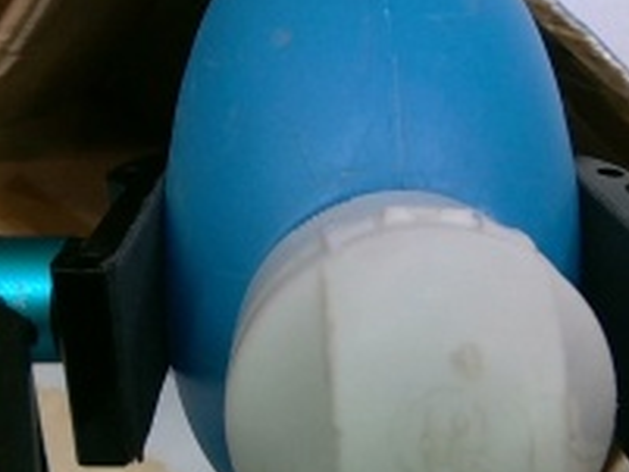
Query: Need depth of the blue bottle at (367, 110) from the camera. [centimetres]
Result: 8.2 centimetres.
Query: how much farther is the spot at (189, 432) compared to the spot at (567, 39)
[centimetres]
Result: 21.4 centimetres.
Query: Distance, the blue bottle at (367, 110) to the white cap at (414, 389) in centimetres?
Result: 3.7 centimetres.
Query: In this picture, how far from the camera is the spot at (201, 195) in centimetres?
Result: 8.8 centimetres.
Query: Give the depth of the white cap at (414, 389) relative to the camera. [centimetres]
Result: 5.7 centimetres.
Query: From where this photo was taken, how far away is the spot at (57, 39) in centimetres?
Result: 14.0 centimetres.
